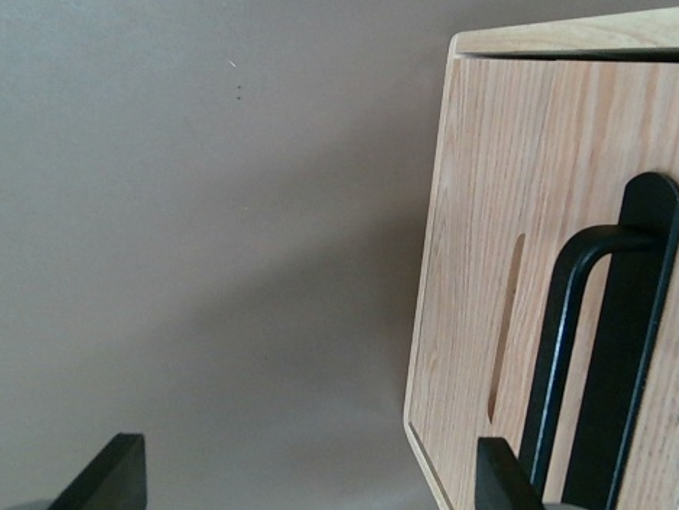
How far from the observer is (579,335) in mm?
236

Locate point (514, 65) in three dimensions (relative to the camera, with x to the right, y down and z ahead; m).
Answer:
(0.097, -0.104, 0.304)

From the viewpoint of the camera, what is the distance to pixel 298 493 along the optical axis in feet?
1.698

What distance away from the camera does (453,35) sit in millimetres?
404

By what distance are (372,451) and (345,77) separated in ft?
1.082

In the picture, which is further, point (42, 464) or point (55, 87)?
point (42, 464)

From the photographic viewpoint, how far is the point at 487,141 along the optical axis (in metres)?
0.341

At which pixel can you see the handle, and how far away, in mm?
[604, 345], 220 mm

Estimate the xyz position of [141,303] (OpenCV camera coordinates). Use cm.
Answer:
(-14.9, 3.6, 42.6)

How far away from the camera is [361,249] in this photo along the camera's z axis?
447mm

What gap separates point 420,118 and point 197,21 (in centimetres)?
17.2

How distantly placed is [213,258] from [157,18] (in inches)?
6.73

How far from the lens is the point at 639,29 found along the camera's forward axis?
0.696 ft

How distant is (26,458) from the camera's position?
1.476 feet

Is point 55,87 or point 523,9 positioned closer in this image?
point 55,87

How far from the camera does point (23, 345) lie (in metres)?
0.418

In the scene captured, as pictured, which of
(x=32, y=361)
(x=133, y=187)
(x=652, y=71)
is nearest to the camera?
(x=652, y=71)

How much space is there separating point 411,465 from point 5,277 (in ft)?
1.245
